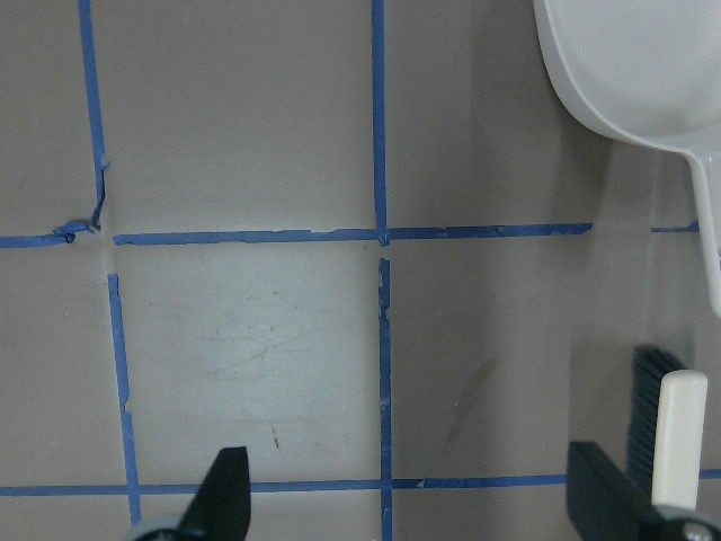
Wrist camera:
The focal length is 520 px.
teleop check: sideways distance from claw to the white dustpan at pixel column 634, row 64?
212 mm to the right.

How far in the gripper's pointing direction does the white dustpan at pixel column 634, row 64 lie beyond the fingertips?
Approx. 302 mm.

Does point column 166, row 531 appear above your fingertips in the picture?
No.

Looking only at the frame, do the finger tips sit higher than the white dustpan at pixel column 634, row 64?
No.

